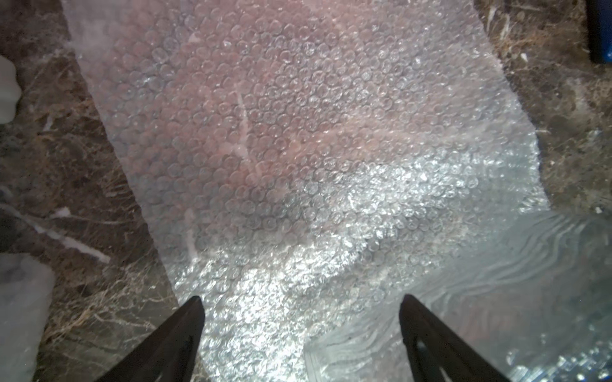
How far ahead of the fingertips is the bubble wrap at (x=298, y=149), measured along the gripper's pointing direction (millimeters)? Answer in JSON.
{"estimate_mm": 94}

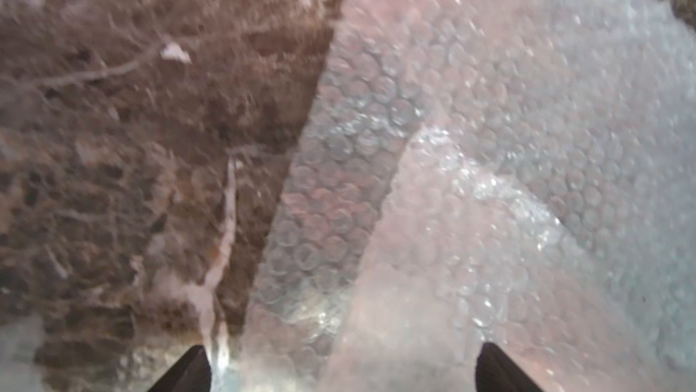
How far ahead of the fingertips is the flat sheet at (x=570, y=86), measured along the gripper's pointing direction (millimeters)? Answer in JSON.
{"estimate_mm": 116}

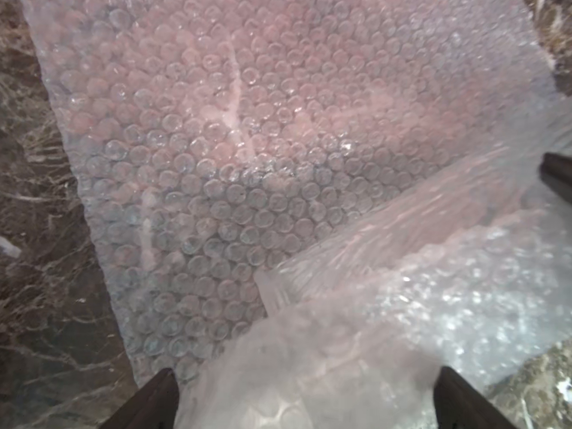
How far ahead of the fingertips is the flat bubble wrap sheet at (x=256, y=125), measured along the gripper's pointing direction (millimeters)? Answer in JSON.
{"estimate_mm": 100}

